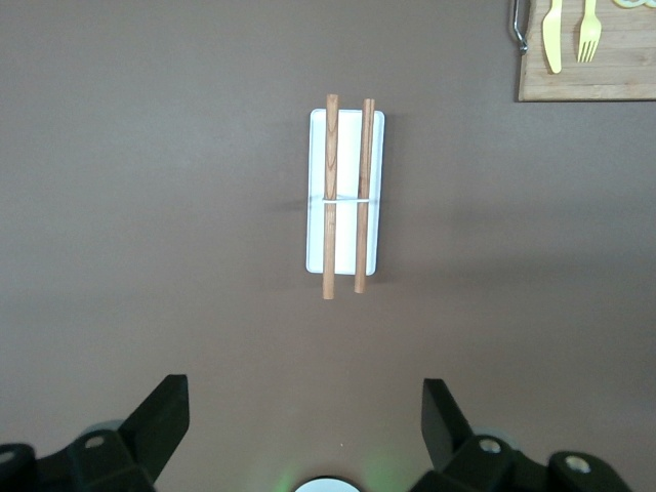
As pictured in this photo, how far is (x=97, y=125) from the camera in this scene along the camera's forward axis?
0.580 meters

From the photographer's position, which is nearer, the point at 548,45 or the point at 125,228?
the point at 548,45

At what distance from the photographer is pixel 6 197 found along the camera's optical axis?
0.605m

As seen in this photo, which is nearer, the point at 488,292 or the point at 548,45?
the point at 548,45

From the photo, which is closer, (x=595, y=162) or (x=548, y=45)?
(x=548, y=45)

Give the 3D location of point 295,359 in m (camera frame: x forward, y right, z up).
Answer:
(0.646, -0.058, -0.177)

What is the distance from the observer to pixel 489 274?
23.93 inches

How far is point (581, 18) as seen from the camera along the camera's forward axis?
1.714 feet

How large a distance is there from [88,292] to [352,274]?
0.423 metres

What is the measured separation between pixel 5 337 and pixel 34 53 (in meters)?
0.449

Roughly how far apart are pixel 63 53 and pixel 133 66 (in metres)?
0.102

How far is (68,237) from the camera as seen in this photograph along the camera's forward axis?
61.5cm

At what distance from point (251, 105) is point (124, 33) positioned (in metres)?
0.202

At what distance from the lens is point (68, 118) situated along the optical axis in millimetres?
580

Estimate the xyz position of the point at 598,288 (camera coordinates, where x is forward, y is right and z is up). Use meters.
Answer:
(0.607, 0.411, -0.059)

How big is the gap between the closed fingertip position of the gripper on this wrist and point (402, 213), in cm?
46.0

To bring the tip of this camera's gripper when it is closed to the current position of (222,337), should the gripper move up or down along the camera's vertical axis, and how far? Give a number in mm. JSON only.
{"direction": "down", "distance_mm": 79}

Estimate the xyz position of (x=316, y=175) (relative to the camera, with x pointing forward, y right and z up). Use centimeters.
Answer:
(57.1, -2.1, 10.7)

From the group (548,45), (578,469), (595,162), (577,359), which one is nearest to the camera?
(578,469)

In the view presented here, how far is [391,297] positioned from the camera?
62.0 cm

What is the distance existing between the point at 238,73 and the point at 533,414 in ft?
2.321

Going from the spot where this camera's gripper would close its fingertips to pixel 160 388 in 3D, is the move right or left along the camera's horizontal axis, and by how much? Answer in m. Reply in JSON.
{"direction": "left", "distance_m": 0.049}

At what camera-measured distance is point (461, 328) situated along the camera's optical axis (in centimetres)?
62.6

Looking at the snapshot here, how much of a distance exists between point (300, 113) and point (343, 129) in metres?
0.076

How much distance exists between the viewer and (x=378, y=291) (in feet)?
2.030

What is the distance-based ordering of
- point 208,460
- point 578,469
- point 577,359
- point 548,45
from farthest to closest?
point 208,460 → point 577,359 → point 548,45 → point 578,469

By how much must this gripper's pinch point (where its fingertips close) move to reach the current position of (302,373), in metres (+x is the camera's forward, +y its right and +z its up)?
(0.486, -0.036, -0.140)
